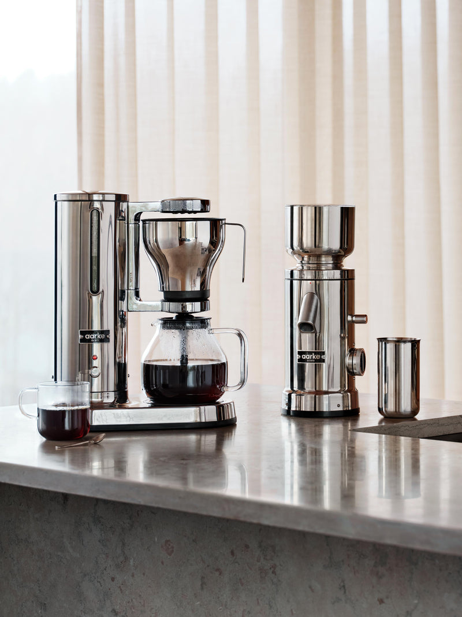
> To pick up the coffee maker at pixel column 116, row 294, how wide is it across?
a. 0.08 metres
b. 0.64 metres
c. 0.16 metres
d. 0.32 metres
d
> Is the glass mug at pixel column 61, row 409 small enough across to fit a 0.09 metres opening?
a. Yes
b. No
b
> The glass carafe at pixel column 188, row 361 width?
a. 0.17 metres
b. 0.09 metres
c. 0.05 metres
a
> How wide is the stainless steel cup at pixel column 399, row 377 from the gripper's point of view?
a. 0.05 metres
b. 0.10 metres
c. 0.07 metres
c
